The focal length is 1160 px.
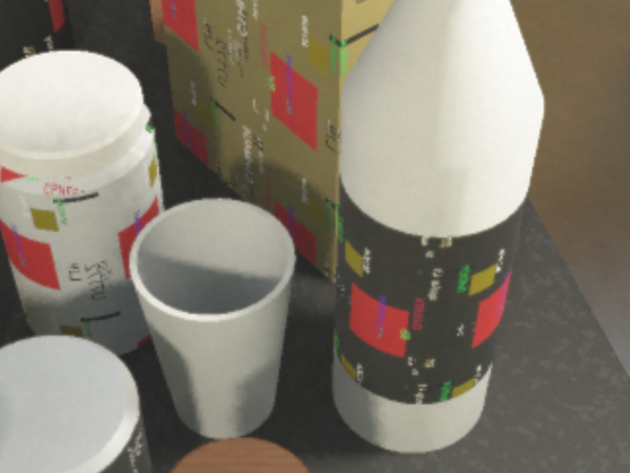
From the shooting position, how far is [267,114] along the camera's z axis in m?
0.59

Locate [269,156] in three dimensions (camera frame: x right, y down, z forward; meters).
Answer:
(-0.024, -0.042, 0.614)

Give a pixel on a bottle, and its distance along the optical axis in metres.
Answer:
(434,163), 0.416 metres

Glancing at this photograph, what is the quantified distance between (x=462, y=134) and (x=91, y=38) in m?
0.42

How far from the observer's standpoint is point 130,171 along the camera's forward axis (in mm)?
508

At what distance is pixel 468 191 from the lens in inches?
16.75

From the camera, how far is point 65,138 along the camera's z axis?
49.2cm

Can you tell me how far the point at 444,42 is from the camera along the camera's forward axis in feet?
1.31

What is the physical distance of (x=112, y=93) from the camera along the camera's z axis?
512 mm

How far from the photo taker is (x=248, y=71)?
1.933 ft

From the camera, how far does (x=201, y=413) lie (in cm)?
53.8

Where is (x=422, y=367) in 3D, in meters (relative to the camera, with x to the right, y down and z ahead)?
(0.047, 0.057, 0.502)
